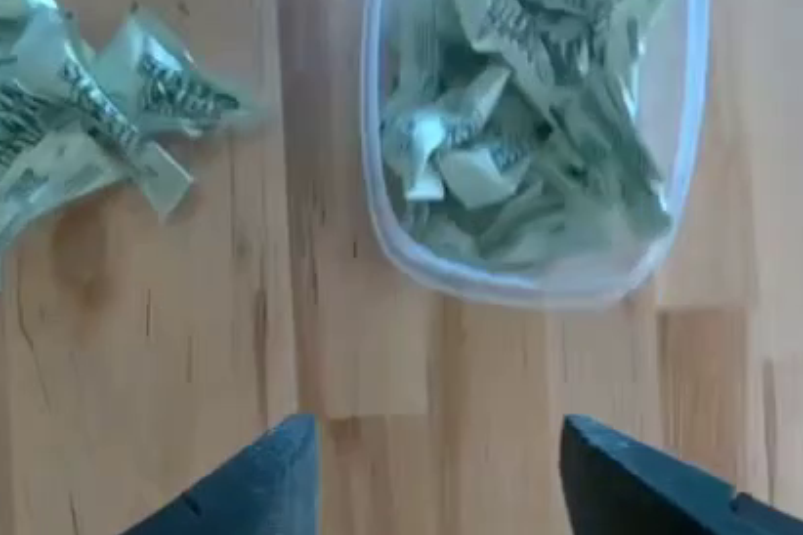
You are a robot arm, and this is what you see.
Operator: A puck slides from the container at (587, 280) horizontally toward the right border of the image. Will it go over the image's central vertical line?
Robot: no
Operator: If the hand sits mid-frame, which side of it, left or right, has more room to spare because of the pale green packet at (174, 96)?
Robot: right
